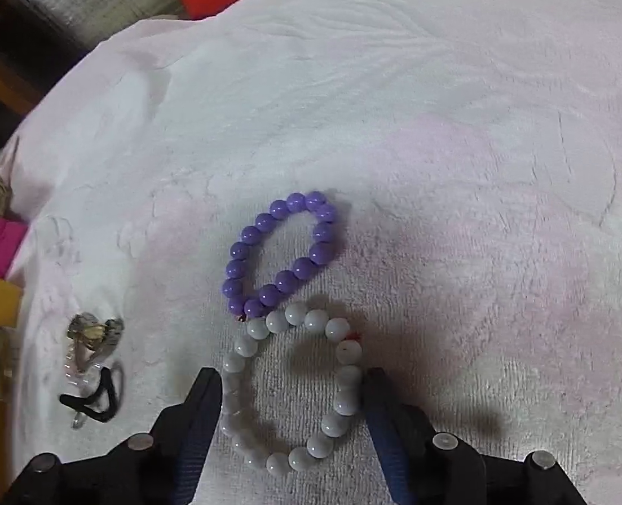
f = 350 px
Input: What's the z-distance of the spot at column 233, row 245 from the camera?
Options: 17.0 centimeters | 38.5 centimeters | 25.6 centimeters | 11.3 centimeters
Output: 17.0 centimeters
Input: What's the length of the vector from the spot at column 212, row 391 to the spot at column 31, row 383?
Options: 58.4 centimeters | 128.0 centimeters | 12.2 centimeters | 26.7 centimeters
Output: 26.7 centimeters
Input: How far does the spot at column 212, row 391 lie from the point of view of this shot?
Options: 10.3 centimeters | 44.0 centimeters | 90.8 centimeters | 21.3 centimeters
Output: 10.3 centimeters
